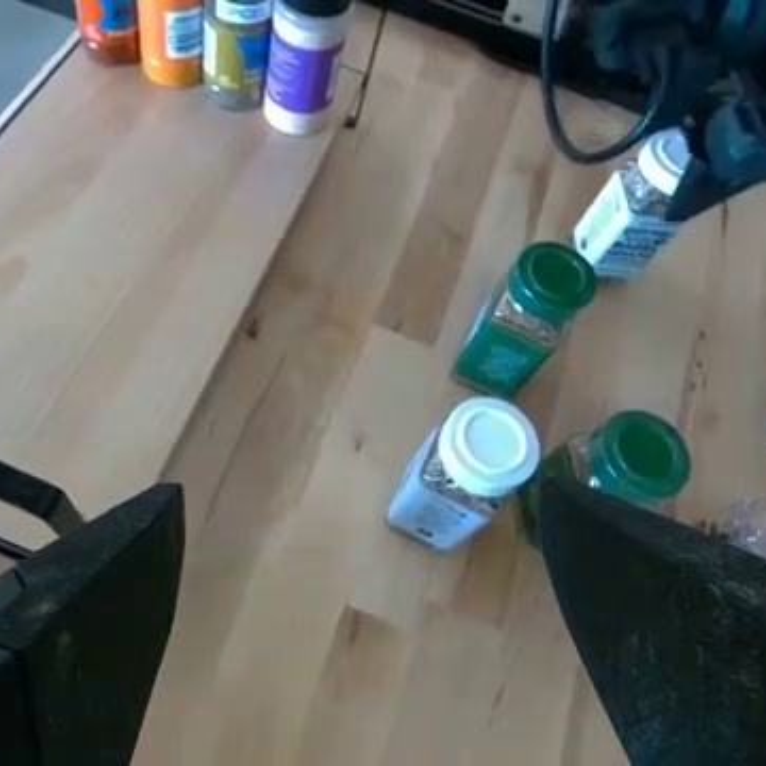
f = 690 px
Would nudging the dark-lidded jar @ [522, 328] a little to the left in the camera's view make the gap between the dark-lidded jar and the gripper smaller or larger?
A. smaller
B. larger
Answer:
A
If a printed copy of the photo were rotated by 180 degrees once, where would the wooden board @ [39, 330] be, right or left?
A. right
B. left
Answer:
A
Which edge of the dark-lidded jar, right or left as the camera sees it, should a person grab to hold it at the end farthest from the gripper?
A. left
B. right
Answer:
B
